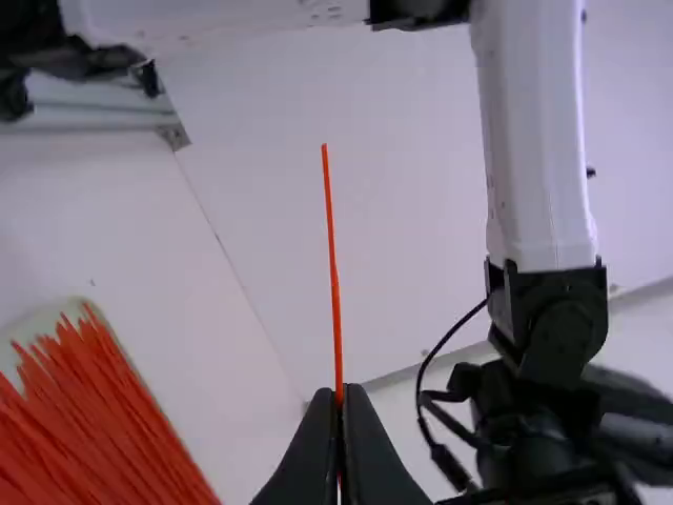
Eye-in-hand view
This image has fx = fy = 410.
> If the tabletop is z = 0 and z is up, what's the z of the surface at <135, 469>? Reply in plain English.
It's 0.0 inches up.
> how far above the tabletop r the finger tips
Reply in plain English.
The tips are 11.7 inches up.
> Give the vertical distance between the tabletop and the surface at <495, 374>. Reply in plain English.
It's 14.0 inches up.
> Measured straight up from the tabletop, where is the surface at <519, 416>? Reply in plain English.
It's 14.0 inches up.
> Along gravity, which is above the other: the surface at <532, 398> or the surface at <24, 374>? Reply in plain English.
It's the surface at <532, 398>.
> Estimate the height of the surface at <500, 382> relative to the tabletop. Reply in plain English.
Its height is 14.0 inches.
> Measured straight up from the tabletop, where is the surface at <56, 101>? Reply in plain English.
It's 1.4 inches up.
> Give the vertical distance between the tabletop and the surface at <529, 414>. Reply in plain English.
It's 14.3 inches up.
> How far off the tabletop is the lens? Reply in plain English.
It's 12.6 inches up.
